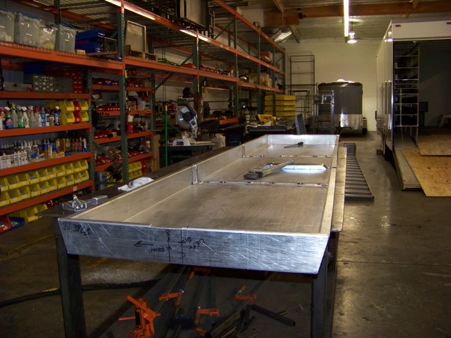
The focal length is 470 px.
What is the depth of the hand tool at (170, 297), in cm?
350.8
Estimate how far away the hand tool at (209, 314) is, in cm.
326.1
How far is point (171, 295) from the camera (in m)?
3.514
